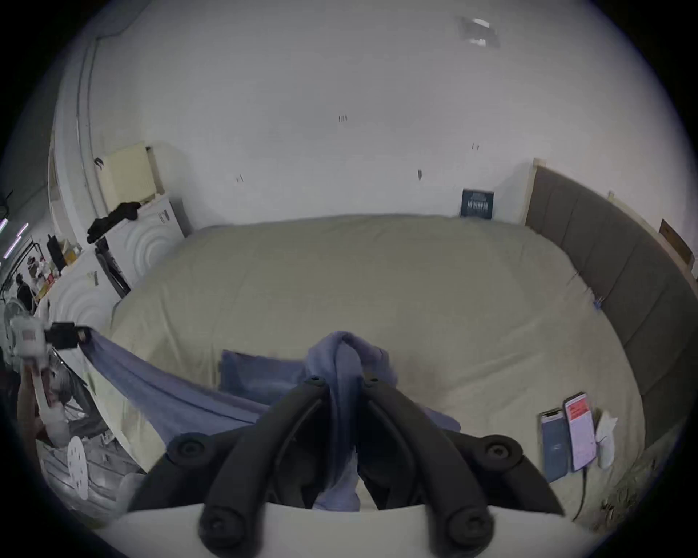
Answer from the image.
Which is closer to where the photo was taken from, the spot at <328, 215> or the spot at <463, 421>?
the spot at <463, 421>
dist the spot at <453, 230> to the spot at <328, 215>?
635 millimeters
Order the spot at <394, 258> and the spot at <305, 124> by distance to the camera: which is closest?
the spot at <394, 258>
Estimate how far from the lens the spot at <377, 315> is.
464 millimeters
